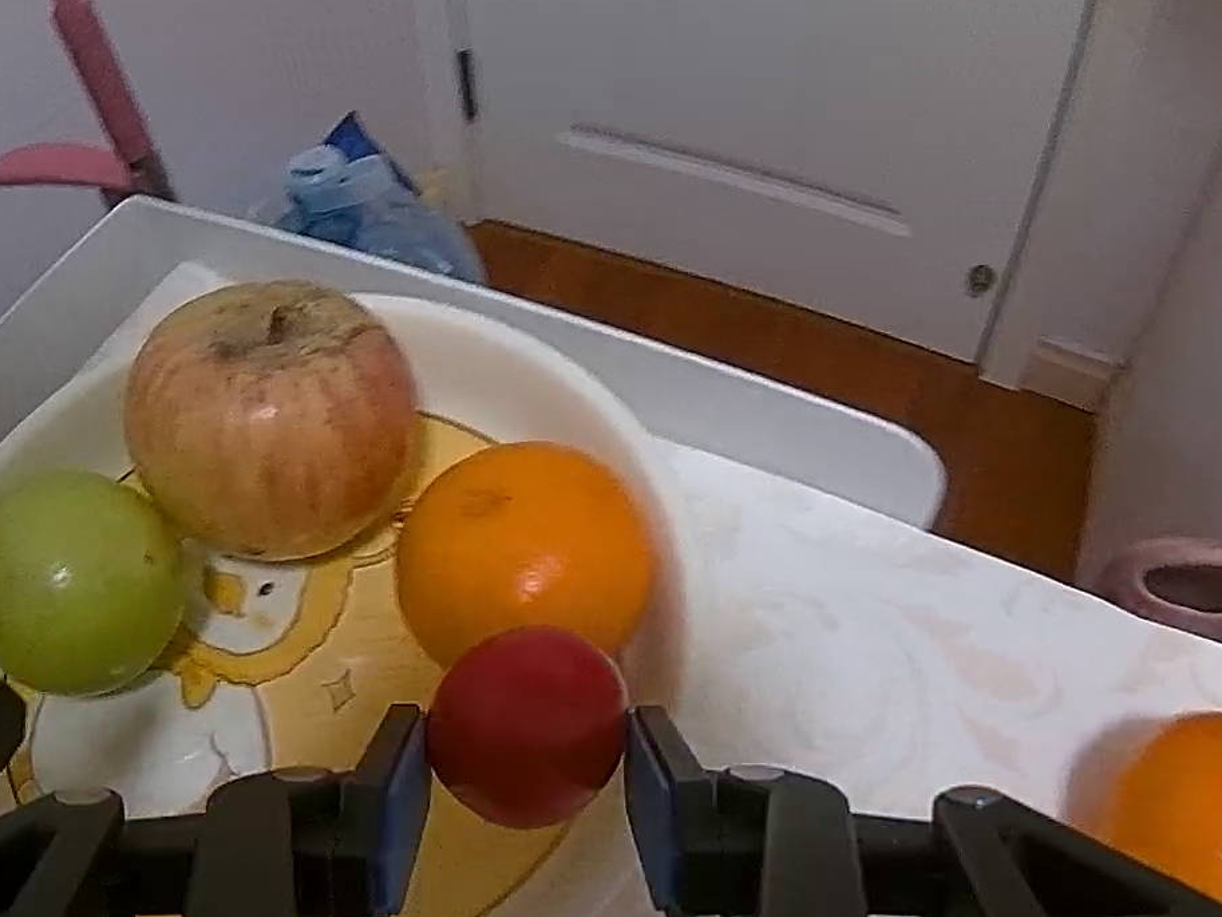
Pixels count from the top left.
- In top-left-origin pixel coordinates, is the y of the orange at [524, 549] minus the y of the small red fruit at [530, 726] negative or positive?
[a] positive
[b] negative
- [b] negative
- At a constant speed, which of the small red fruit at [530, 726] or the orange at [524, 549] would the camera reach later if heading straight for it?
[a] the orange
[b] the small red fruit
- [a] the orange
- If you spun the picture half a turn, which of the small red fruit at [530, 726] or the orange at [524, 549] would sit higher in the frame?
[a] the small red fruit
[b] the orange
- [a] the small red fruit
